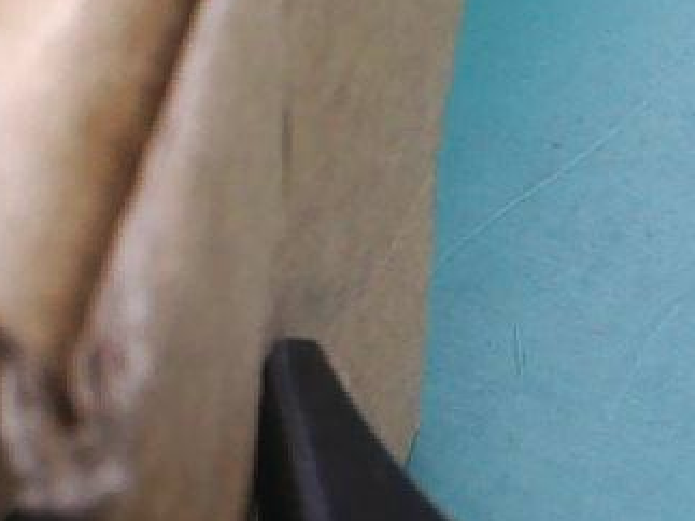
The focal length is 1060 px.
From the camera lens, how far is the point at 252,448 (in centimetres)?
10.2

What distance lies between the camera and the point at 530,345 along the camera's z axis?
0.810ft

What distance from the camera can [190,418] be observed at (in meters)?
0.080

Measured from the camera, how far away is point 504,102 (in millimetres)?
275

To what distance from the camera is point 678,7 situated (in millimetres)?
285

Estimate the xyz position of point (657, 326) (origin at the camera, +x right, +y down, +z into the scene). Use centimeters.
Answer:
(6.7, 1.3, 24.7)

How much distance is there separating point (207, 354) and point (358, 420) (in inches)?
0.91

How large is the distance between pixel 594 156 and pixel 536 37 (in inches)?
1.51

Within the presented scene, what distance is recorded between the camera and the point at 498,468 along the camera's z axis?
9.28 inches

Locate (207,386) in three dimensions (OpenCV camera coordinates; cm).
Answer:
(-1.1, 1.0, 8.4)

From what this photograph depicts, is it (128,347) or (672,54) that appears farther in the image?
(672,54)

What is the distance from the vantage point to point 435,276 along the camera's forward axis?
0.256m

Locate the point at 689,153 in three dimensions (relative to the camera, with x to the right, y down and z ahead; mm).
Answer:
(80, -26, 265)

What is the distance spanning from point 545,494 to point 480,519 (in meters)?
0.014

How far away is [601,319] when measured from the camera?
248 mm

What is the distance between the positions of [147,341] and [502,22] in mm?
233

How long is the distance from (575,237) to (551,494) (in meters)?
0.059

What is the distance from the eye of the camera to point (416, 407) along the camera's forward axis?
9.04 inches
